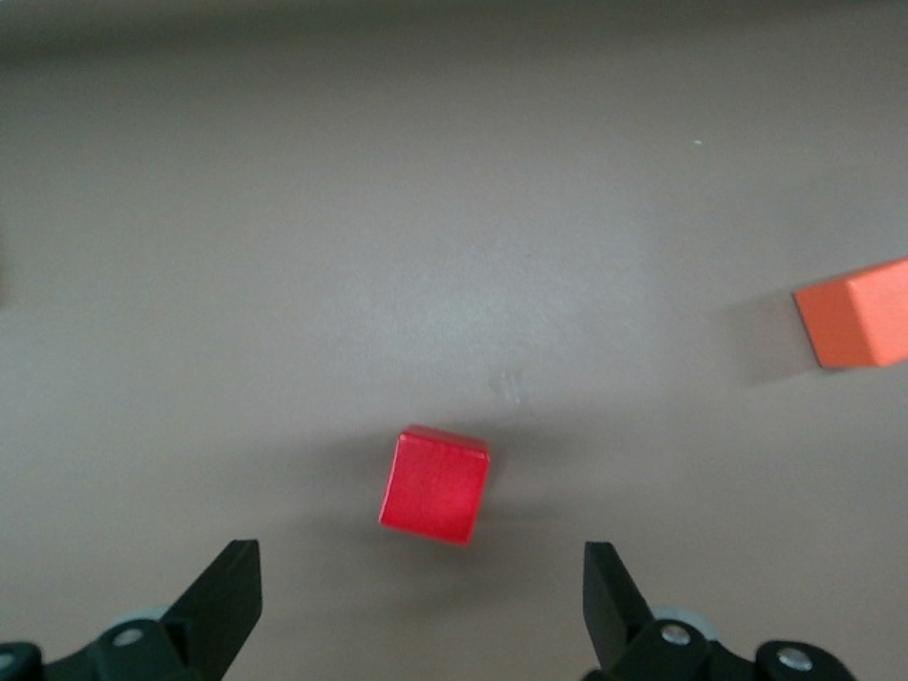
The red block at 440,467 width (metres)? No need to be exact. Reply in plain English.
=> Looks like 0.05m.
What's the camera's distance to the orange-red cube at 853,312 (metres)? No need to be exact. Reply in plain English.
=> Looks like 0.29m.
